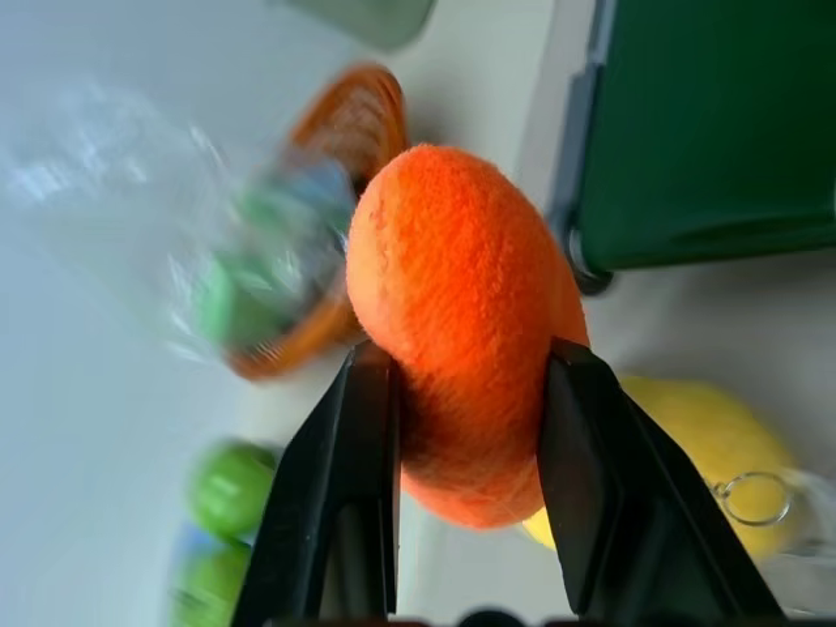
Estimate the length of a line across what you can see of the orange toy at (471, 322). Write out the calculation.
True size ≈ 7.5 cm
Endpoints: (420, 146), (528, 516)
Size in the image = √((528 − 420)² + (516 − 146)²) = 385 px
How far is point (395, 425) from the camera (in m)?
0.074
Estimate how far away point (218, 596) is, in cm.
33.5
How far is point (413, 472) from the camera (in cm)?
9.3
